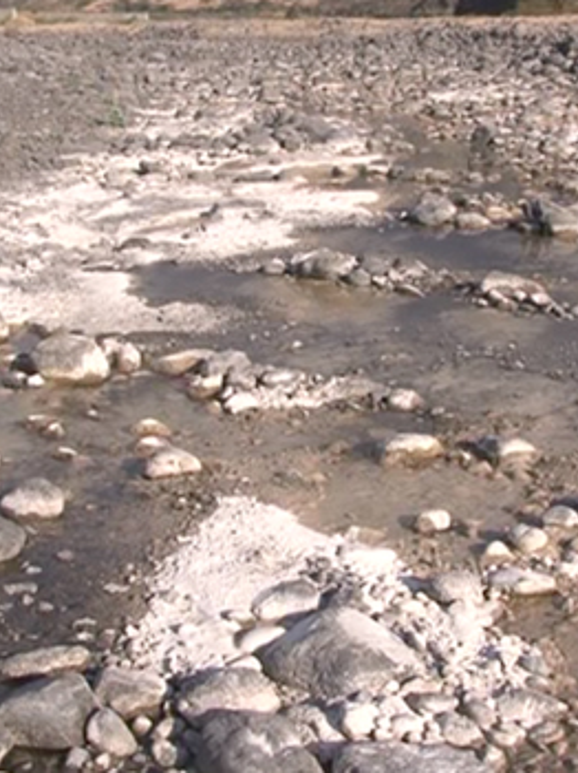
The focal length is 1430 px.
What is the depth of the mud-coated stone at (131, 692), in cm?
490.6
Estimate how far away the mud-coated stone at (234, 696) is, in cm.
487.9
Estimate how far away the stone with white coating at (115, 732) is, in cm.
468.8
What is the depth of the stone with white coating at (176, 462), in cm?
693.8
